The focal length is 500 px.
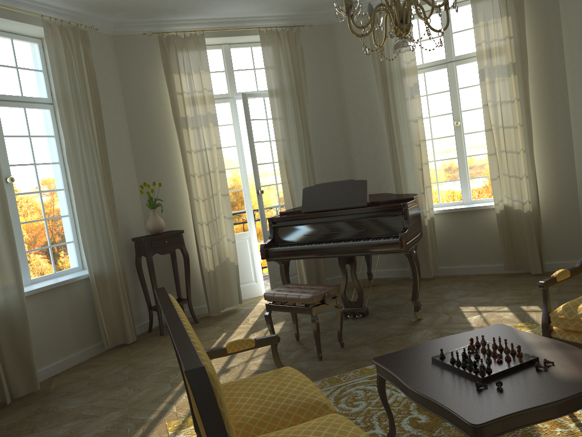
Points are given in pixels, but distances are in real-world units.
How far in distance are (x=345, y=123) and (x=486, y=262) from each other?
2567 millimetres

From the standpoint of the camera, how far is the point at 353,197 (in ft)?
16.4

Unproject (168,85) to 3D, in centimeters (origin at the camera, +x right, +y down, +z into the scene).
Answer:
(-145, -157, 596)

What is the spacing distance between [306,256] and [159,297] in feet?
9.06

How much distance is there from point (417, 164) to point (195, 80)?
2.90m

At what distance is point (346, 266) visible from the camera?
22.9 feet

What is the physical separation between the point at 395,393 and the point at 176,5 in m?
4.61

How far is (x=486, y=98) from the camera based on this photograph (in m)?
5.89

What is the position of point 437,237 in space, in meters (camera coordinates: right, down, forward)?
(1.90, 0.25, 6.54)

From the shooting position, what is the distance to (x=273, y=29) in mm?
6541

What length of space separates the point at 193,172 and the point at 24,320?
252cm

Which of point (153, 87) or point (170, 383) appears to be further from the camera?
point (153, 87)

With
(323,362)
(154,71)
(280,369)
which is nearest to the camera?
(280,369)

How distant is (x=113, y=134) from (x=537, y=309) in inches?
190

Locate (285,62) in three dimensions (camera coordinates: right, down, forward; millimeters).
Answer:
(-73, -1984, 6447)

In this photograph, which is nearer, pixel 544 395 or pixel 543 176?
pixel 544 395

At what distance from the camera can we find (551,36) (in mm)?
5663

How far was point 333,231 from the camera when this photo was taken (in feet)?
16.6

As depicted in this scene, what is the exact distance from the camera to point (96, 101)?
5400mm

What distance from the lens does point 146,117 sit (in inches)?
240

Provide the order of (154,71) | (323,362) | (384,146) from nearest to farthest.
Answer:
(323,362) < (154,71) < (384,146)

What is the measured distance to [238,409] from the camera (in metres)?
2.23

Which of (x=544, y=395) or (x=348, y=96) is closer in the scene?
(x=544, y=395)
